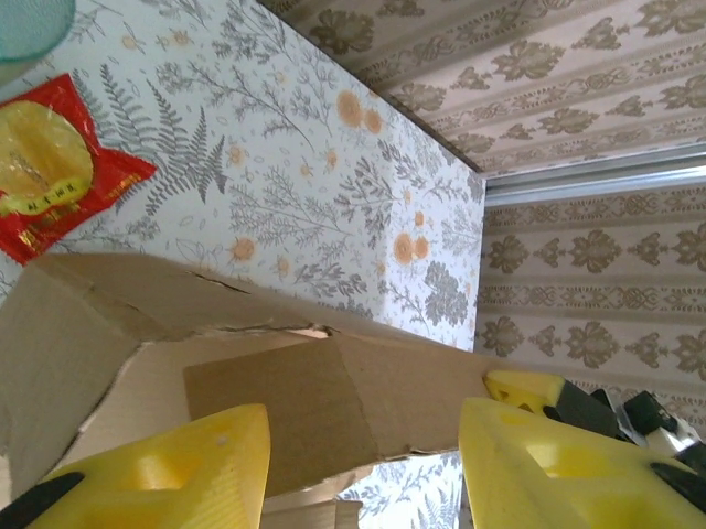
Operator: If an object at the centre and the red printed snack packet near <60, 179> were listed from left to right, would the red printed snack packet near <60, 179> be listed before or after the centre object?
A) after B) before
Robot: B
Operator: If you counted objects on each side of the photo's vertical midline, which side's count, left or right, would include the red printed snack packet near <60, 179>?
A) right B) left
Robot: B
